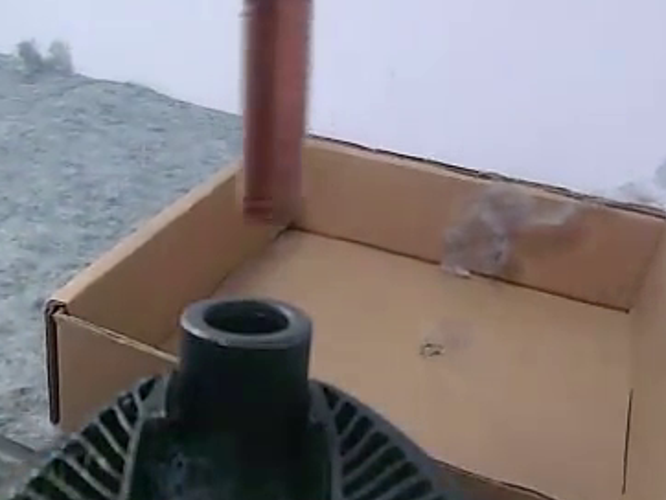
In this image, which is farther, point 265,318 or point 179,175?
point 179,175

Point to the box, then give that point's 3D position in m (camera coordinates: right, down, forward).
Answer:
[512, 357], at (0.065, 0.039, 0.305)

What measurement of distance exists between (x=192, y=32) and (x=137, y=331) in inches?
11.80

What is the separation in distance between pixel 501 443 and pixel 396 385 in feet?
0.13

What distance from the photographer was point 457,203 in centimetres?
34.3

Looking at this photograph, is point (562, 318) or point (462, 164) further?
point (462, 164)

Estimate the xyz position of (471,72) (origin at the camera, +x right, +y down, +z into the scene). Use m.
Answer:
(0.077, -0.098, 0.460)

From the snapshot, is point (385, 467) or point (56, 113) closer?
point (385, 467)

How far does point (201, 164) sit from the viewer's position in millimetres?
433

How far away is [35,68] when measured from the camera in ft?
1.79

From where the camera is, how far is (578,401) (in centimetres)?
28.7

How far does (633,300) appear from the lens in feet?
1.09

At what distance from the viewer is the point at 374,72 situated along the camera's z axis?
482 millimetres

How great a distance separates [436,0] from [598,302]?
0.20 metres

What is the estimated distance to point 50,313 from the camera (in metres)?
0.22

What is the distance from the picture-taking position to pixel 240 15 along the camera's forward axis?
500 mm

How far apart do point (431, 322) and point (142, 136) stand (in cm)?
21.9

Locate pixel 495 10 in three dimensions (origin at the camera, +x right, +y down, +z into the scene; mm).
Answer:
(86, -127, 442)
